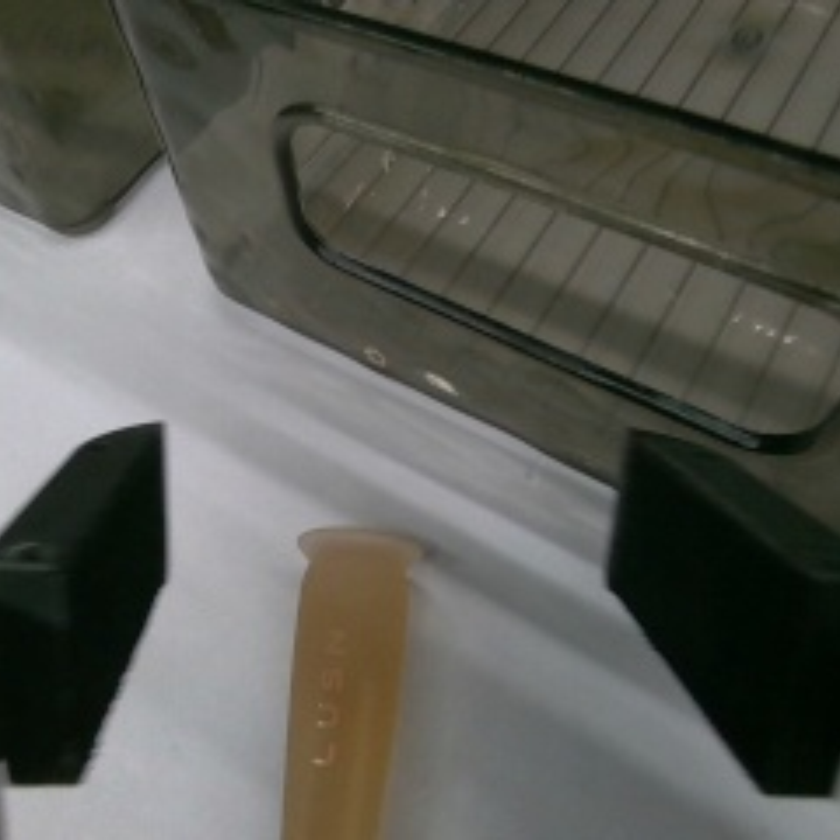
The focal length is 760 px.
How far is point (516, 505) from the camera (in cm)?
14.0
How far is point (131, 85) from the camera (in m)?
0.18
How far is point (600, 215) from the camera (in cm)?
9.0
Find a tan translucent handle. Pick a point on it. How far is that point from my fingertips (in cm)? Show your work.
Where the fingertips would meet: at (374, 464), depth ~ 11.2 cm
Tan translucent handle: at (344, 684), depth ~ 12.2 cm
Ahead = object depth - fingertip depth = 12.2 - 11.2 = 1.0 cm
Right of the fingertips ~ -0.4 cm
Down from the fingertips ~ 3.6 cm
Total distance = sqrt(ahead**2 + right**2 + down**2) = sqrt(1.0**2 + (-0.4)**2 + 3.6**2) = 3.8 cm
